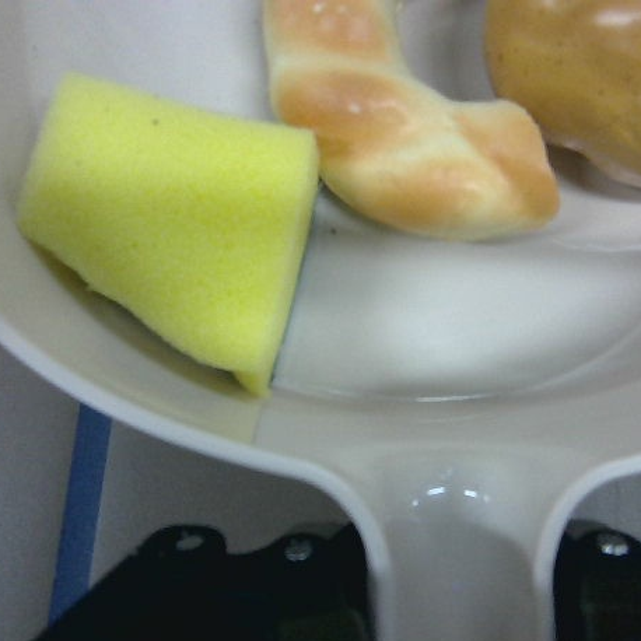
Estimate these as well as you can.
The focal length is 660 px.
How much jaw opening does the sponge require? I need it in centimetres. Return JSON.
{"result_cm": 6.1}
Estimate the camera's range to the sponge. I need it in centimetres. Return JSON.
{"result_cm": 14.1}
